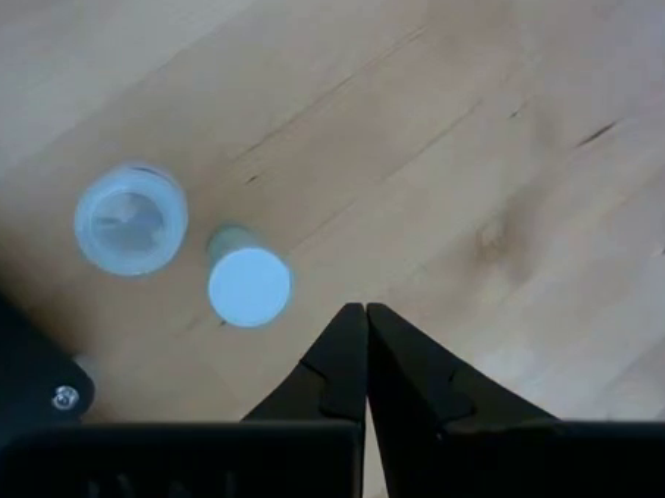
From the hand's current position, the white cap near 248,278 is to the left.
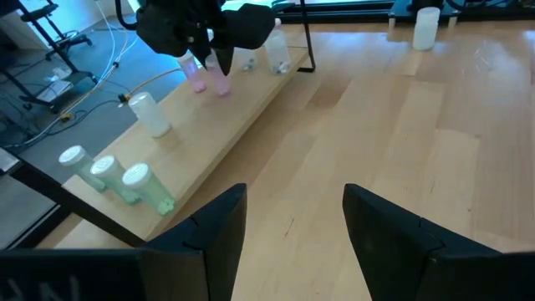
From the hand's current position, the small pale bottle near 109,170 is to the left.
